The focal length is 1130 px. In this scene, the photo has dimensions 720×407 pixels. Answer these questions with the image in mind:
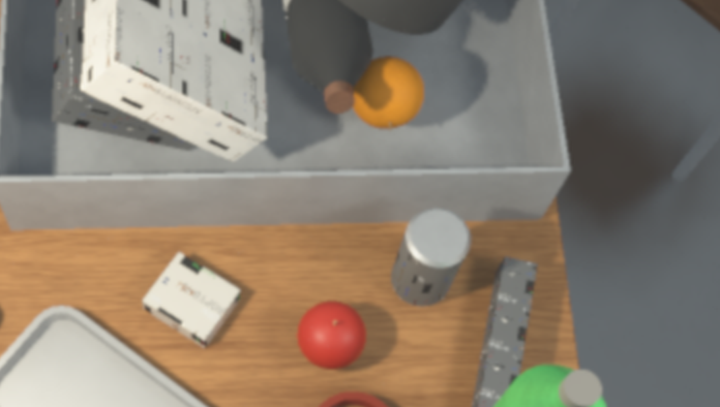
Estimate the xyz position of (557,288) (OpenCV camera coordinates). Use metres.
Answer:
(0.218, 0.095, 1.282)

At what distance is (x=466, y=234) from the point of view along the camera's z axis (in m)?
1.16

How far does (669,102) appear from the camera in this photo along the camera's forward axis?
251.2 cm

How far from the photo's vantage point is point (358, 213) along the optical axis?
49.92 inches

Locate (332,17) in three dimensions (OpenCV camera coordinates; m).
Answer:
(-0.030, -0.195, 1.202)

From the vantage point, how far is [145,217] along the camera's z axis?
48.72 inches

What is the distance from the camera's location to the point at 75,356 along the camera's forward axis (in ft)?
3.88

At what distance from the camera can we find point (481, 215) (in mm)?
1297

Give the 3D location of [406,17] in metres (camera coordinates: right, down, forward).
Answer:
(0.048, -0.198, 1.230)

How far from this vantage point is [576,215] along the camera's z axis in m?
2.37

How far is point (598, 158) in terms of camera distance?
7.985 ft

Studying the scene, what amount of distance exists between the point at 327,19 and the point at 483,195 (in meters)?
0.25

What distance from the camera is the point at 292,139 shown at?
4.347ft
